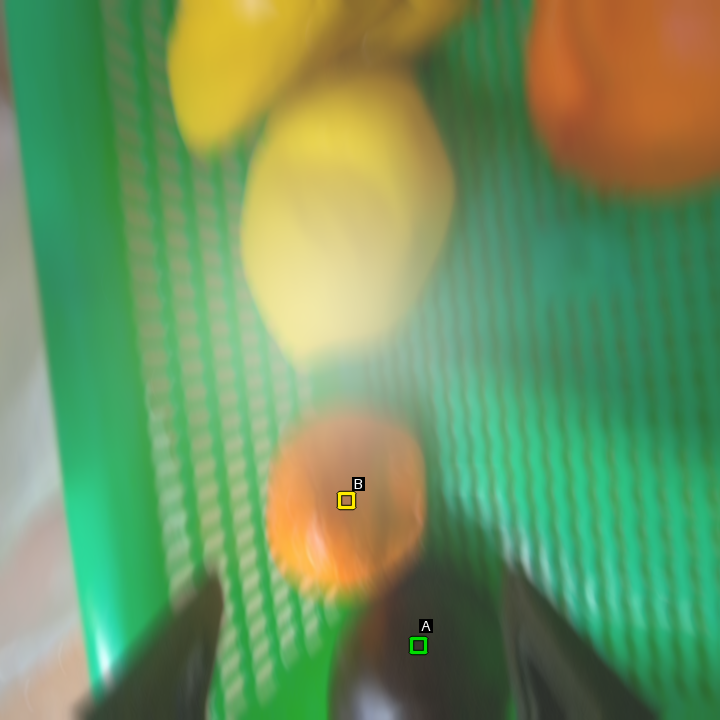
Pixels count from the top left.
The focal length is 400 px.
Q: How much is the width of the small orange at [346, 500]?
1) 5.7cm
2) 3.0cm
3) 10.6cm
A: 1
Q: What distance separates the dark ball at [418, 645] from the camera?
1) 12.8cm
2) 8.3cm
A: 1
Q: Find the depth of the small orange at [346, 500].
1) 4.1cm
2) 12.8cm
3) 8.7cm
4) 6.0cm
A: 2
